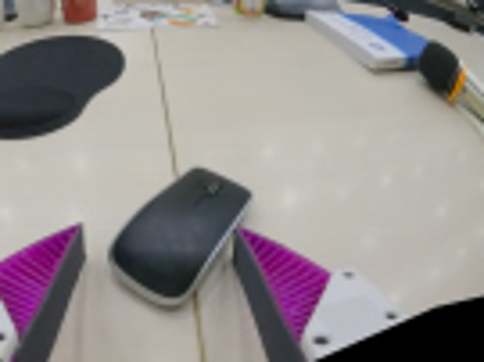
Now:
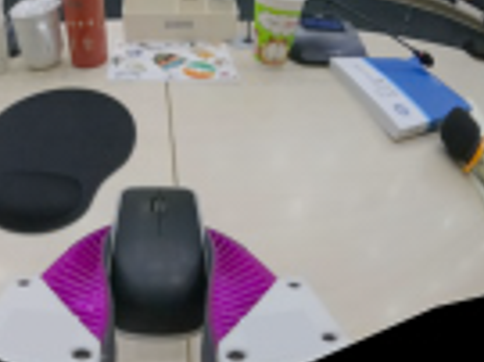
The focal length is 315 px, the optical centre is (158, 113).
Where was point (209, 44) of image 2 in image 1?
[191, 4]
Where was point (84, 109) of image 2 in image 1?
[76, 48]
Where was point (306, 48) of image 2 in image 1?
[282, 4]
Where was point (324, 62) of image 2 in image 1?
[300, 16]
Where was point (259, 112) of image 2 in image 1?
[240, 47]
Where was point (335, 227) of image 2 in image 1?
[322, 128]
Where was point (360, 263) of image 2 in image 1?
[353, 158]
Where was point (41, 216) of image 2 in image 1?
[33, 121]
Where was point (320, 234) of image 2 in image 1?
[308, 132]
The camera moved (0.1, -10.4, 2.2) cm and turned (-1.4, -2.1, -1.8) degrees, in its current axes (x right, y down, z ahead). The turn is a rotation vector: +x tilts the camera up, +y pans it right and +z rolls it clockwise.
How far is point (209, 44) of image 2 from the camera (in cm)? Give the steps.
Same point in image 1: (191, 4)
Lens distortion: too large to triangulate
Depth by eye ≈ 58.2 cm
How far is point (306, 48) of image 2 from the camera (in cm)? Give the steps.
Same point in image 1: (282, 4)
Lens distortion: too large to triangulate
Depth by eye ≈ 52.4 cm
